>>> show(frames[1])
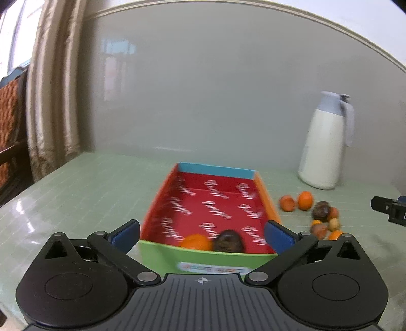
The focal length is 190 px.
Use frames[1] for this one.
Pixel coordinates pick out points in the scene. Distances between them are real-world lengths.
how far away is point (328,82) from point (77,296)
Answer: Approximately 69.0 cm.
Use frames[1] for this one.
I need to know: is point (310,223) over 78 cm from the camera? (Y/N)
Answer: N
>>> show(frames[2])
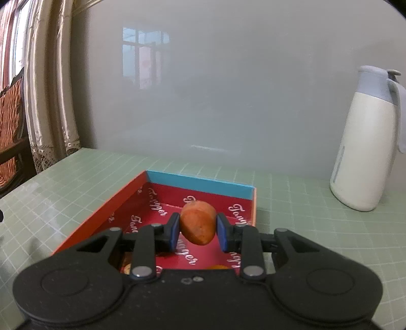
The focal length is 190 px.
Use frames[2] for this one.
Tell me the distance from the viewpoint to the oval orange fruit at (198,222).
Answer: Somewhere near 11.9 cm.
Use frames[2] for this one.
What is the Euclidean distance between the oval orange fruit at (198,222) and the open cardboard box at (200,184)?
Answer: My estimate is 14.7 cm.
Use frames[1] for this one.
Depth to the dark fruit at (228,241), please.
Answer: Depth: 22.8 cm.
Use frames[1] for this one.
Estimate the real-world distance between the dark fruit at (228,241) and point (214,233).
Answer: That's roughly 5.6 cm.
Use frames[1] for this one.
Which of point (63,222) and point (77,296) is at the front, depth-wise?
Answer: It's point (77,296).
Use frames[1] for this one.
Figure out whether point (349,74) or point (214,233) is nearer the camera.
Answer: Point (214,233), by the look of it.
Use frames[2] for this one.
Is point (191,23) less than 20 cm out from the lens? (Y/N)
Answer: N
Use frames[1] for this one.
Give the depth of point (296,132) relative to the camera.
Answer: It's roughly 53.1 cm from the lens.
